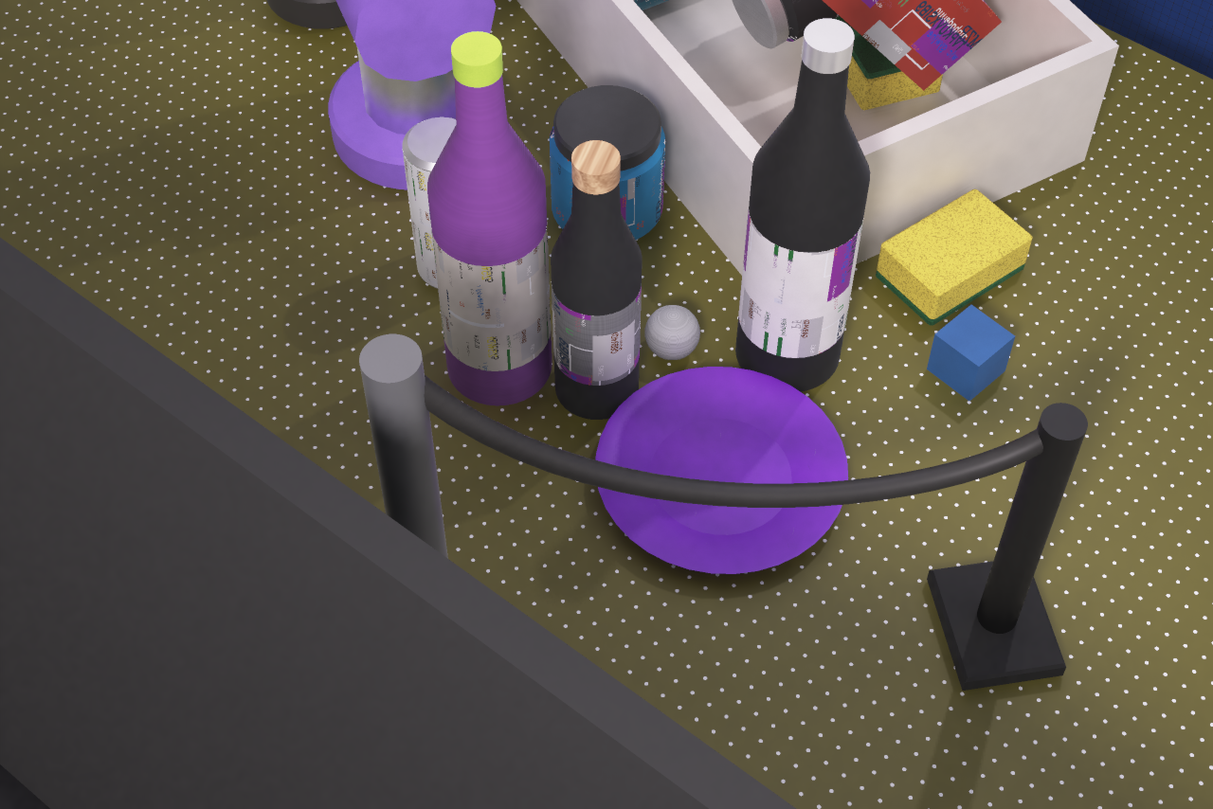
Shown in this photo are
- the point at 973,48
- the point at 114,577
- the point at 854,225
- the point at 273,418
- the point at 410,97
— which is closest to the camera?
the point at 114,577

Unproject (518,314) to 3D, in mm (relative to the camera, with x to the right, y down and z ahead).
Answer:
(-59, -61, 1210)

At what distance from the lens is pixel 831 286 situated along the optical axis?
120.6cm

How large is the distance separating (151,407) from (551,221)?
0.65 meters

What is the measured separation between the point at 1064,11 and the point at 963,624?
492 millimetres

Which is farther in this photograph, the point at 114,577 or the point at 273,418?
the point at 273,418

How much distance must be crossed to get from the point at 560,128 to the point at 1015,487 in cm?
41.4

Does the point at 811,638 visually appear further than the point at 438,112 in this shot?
No

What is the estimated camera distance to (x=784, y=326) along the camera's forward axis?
1.24m

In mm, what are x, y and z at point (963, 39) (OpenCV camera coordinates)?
(275, -282, 1393)

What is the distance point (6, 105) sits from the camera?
1.47 meters

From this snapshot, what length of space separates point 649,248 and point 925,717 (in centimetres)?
42.9

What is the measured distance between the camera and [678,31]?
1517 mm

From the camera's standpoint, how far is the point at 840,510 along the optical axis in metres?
1.21

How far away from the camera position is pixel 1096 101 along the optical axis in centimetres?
137.6

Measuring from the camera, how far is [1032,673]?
1.14 meters

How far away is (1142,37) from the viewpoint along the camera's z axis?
1.70 meters
